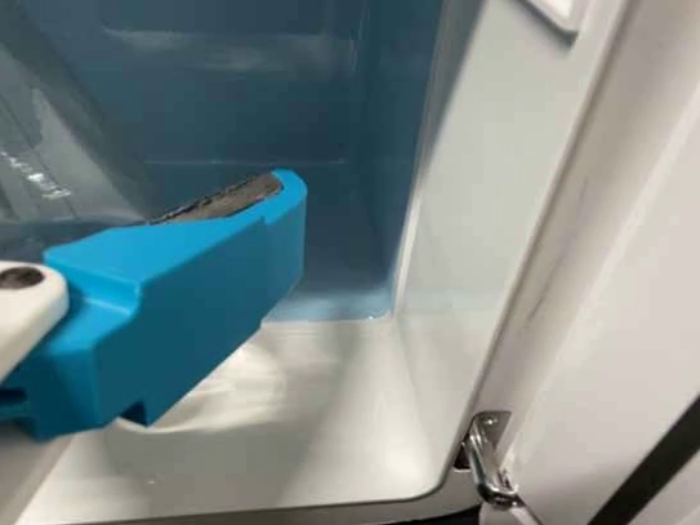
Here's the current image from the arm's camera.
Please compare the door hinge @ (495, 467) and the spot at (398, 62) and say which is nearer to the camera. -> The door hinge @ (495, 467).
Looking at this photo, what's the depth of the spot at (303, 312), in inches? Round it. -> 10 inches.
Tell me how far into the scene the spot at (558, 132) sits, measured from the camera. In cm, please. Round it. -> 11 centimetres.
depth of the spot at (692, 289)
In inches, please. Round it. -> 4 inches.
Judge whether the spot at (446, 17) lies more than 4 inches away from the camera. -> Yes.
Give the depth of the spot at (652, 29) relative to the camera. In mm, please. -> 93 millimetres.
